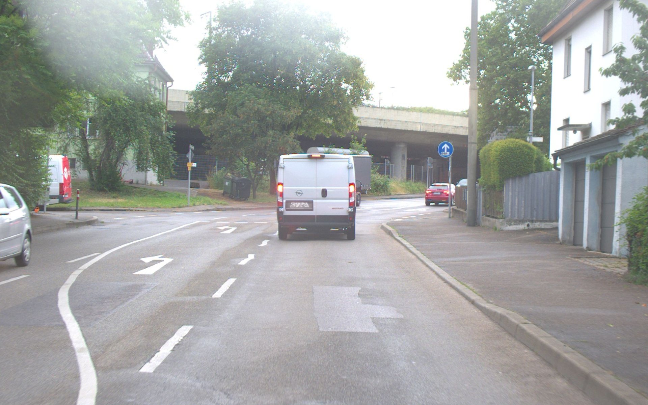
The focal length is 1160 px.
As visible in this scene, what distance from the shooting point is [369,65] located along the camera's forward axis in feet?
249

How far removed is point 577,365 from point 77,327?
5359mm

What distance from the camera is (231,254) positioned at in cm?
2362

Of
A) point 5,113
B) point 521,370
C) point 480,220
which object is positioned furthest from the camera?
point 480,220

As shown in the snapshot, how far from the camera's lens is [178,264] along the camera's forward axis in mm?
20436

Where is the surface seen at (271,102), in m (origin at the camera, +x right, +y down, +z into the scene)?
(-3.13, -5.85, 71.25)

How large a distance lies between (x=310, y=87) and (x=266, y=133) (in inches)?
216

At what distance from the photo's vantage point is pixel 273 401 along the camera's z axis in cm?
796

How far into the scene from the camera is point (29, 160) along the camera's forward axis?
35.2 metres

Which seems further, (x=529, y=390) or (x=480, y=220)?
(x=480, y=220)

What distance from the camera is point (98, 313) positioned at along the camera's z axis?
518 inches

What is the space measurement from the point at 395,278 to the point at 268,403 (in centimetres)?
1070

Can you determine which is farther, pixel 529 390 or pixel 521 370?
pixel 521 370

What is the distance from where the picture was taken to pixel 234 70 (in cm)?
7578

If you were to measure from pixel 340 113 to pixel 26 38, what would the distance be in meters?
50.9

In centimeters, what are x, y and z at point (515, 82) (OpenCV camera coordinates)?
(1022, -609, 6096)

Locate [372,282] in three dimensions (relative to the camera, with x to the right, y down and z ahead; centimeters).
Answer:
(78, 128, 1774)

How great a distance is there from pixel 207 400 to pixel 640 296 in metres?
8.85

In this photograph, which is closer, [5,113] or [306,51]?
[5,113]

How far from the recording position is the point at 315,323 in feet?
40.8

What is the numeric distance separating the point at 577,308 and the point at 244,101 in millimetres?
60643

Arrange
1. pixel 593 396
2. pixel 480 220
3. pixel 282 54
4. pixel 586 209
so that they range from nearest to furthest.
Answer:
pixel 593 396 < pixel 586 209 < pixel 480 220 < pixel 282 54

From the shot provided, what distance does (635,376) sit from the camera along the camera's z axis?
8.36m
